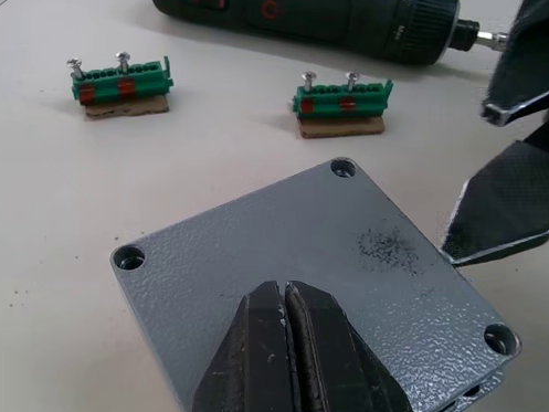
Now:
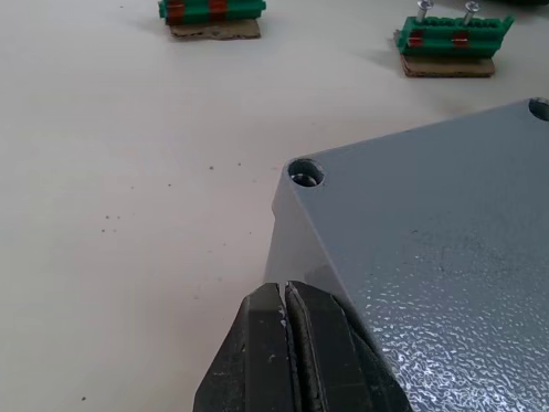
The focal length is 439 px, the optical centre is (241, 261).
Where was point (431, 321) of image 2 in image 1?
hidden
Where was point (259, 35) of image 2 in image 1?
[167, 109]
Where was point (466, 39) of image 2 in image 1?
[353, 102]
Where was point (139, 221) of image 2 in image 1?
[45, 294]
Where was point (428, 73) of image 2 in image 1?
[322, 134]
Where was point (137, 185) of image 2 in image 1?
[45, 259]
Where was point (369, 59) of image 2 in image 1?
[269, 124]
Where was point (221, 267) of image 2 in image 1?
[119, 333]
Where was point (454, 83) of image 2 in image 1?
[347, 141]
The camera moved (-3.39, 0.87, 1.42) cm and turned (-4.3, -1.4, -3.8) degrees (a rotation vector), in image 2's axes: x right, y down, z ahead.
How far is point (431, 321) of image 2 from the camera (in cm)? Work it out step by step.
Same point in image 1: hidden, so can't triangulate
Depth: about 8.1 cm
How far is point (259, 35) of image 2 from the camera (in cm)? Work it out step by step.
Same point in image 1: (167, 109)
Lens distortion: small
Corrected for the turn = (167, 109) rotated by (4.3, 1.4, 3.8) degrees = (188, 67)
Disparity in x = 188 - 259 = -71 px
Pixels from centre = 188 - 241 = -53 px
Depth = (focal length * move right - pixels from centre * move ahead) / disparity = (439 * (-3.39) - (-53) * 1.42) / (-71) = (-1488.21 - (-75.26)) / (-71) = -1412.95 / (-71) = 19.9 cm
